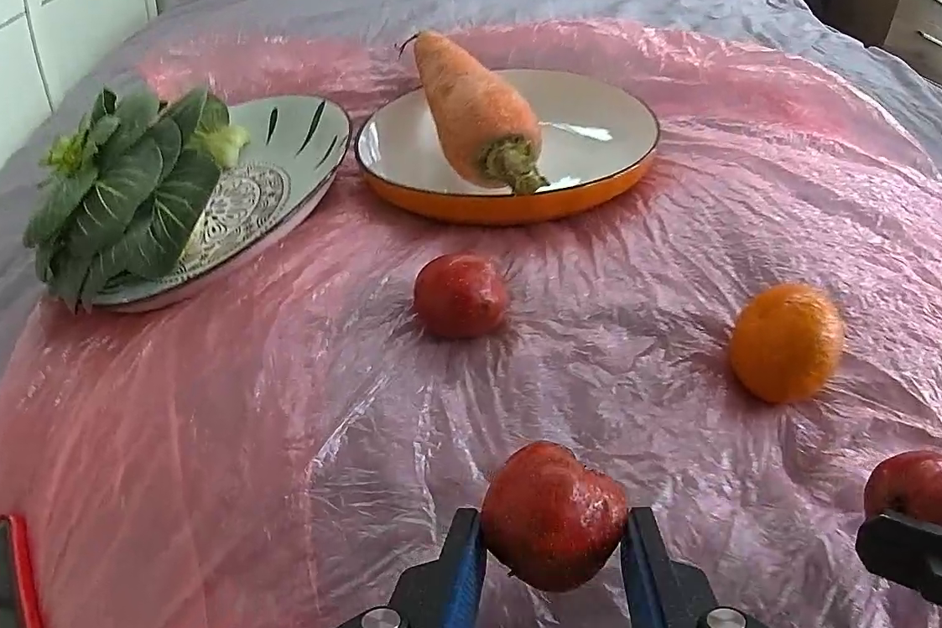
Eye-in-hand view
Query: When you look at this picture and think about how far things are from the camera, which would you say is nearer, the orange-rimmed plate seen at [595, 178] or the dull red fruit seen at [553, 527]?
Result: dull red fruit
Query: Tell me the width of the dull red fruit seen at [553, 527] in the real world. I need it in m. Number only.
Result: 0.032
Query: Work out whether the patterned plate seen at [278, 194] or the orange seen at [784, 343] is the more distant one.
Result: patterned plate
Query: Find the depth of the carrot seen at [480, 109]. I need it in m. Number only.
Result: 0.213
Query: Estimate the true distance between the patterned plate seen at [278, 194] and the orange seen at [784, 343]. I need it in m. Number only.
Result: 0.269
